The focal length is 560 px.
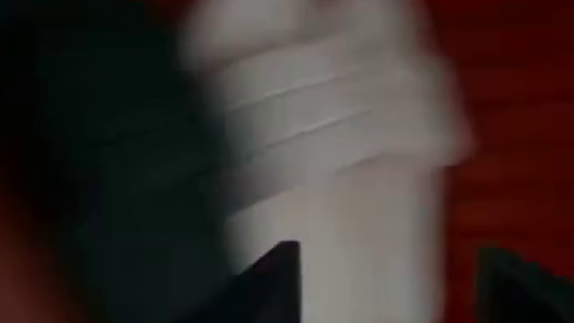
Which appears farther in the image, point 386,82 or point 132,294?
point 386,82

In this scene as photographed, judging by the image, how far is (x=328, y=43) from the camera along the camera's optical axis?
28.0cm

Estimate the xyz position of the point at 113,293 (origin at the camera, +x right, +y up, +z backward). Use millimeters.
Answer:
(-68, -52, -223)

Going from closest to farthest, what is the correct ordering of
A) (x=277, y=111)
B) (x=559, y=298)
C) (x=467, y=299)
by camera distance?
(x=559, y=298) → (x=277, y=111) → (x=467, y=299)

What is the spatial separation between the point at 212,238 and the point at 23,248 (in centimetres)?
7.2

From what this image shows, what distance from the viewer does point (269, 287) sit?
0.083 metres

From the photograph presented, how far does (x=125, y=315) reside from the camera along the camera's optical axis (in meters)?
0.225

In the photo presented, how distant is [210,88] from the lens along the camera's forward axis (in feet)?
0.809

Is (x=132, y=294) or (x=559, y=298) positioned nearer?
(x=559, y=298)

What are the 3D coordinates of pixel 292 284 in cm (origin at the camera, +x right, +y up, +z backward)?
(0.1, -2.0, -9.1)

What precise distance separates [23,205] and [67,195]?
17 mm

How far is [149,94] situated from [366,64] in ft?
0.395

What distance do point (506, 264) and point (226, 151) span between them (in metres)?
0.172

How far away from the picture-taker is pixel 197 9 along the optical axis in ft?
0.828

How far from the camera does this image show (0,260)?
0.702ft

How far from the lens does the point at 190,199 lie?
237 mm

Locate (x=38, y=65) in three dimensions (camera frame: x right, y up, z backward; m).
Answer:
(-0.090, 0.035, -0.211)

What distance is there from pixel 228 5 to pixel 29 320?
15.4 cm

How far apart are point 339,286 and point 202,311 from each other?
225 millimetres

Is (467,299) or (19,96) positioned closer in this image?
(19,96)

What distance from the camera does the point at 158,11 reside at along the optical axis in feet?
0.789

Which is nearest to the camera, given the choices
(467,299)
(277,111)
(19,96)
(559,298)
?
(559,298)

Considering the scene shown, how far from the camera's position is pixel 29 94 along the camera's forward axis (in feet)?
0.690
